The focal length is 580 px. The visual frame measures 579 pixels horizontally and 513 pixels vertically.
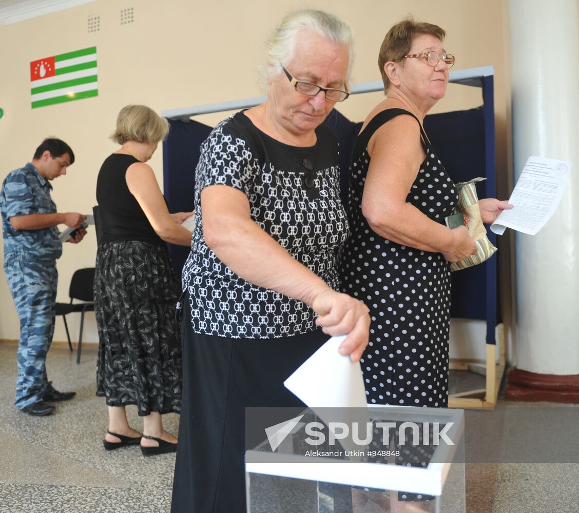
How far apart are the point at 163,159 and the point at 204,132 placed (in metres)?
0.36

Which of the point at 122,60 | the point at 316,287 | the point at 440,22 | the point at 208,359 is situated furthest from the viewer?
the point at 122,60

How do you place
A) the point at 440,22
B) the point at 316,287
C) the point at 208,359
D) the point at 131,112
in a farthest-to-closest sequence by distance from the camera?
the point at 440,22 > the point at 131,112 > the point at 208,359 > the point at 316,287

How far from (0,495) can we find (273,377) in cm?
160

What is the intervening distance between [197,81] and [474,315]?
2924 mm

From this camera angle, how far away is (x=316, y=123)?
1.14 m

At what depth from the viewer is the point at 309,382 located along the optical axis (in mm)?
802

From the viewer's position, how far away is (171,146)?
3086 mm

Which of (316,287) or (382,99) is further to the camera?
(382,99)

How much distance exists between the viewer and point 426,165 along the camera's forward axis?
1409 millimetres

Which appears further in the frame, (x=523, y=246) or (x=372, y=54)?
(x=372, y=54)

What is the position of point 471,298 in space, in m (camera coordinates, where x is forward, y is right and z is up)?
(3.62, 1.14, -0.26)

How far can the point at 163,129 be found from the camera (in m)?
2.59

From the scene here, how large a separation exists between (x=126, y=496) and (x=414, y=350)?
133 cm

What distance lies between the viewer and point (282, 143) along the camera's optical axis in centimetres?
114

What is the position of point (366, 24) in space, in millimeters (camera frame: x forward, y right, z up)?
(4180, 555, 1679)

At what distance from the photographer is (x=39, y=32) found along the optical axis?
5645 mm

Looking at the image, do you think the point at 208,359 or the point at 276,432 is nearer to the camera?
the point at 276,432

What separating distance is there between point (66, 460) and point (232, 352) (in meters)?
1.79

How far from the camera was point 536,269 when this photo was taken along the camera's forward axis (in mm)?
3096

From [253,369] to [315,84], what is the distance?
1.82 feet

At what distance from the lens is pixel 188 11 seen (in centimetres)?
488

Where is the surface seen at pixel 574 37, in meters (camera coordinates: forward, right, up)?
(3.06, 1.51, 1.16)
